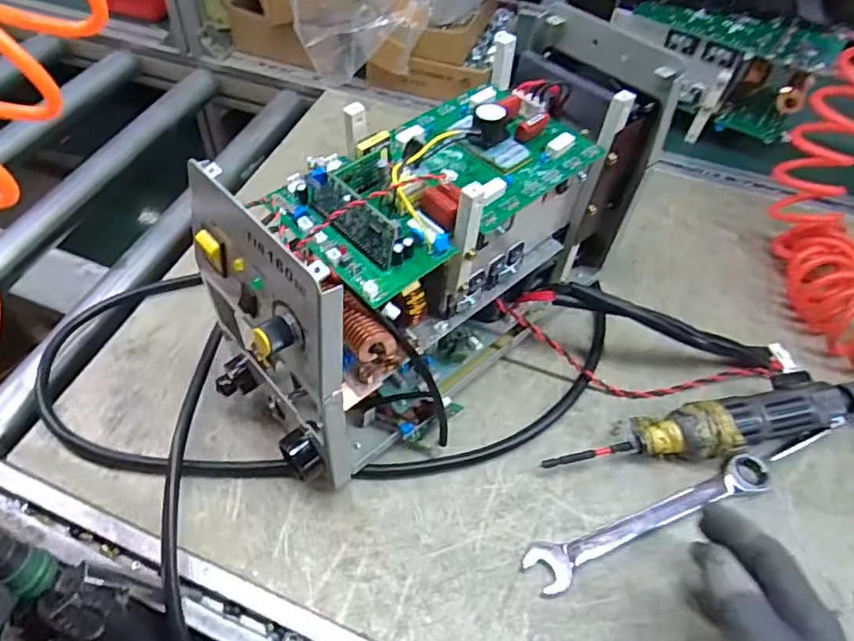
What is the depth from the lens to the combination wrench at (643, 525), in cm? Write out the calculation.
Edges: (522, 570), (752, 456)
True size across the line of sight ~ 19.6 cm
Apparent size = sqrt((752 - 522)**2 + (570 - 456)**2) = 257 px
Focal length ~ 590 px
Depth = focal length * true size / apparent size = 590 * 19.6 / 257 = 45.0 cm
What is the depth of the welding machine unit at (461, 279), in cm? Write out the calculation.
Edges: (188, 170), (602, 170)
True size across the line of sight ~ 34.5 cm
Apparent size = 602 - 188 = 414 px
Depth = focal length * true size / apparent size = 590 * 34.5 / 414 = 49.2 cm
